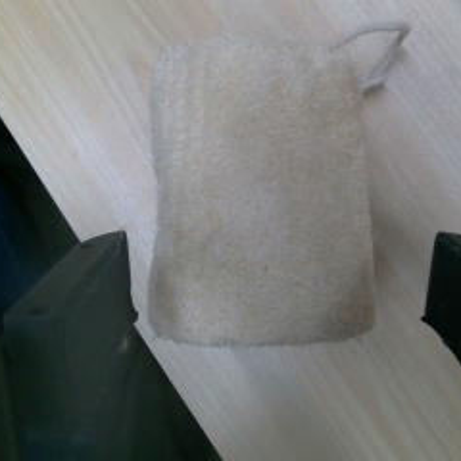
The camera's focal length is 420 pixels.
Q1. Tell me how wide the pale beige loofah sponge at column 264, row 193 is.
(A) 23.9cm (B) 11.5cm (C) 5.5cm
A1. C

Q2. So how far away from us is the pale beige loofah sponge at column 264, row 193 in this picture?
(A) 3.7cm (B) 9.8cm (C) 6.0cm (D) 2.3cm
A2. B

